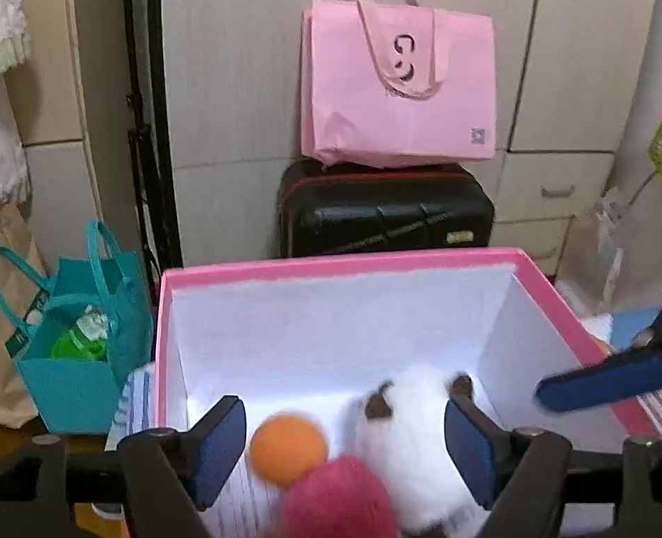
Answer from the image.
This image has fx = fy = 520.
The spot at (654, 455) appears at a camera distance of 82 mm.
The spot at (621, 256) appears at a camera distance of 1101 mm.
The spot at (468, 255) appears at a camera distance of 286 mm.
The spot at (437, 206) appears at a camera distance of 829 mm.
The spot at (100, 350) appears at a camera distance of 813 mm.
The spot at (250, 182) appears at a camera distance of 958 mm.
